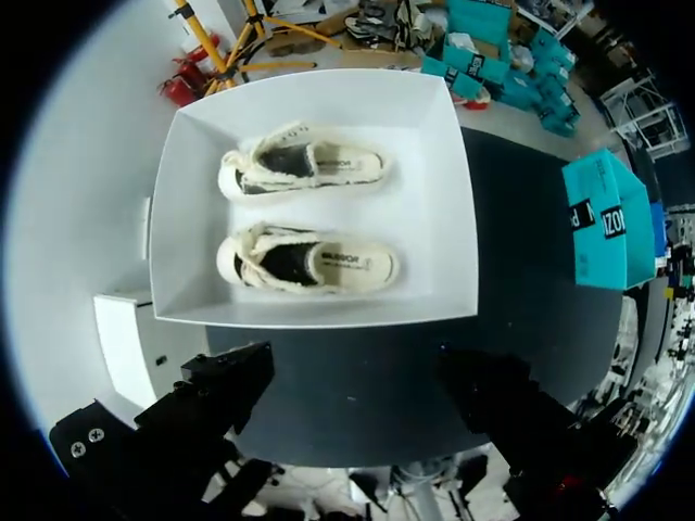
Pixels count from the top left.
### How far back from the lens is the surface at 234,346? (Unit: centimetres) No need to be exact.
34 cm

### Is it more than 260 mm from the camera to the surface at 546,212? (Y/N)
Y

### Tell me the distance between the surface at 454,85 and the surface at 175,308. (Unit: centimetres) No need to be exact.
151 cm

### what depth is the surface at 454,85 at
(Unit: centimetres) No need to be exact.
90 cm

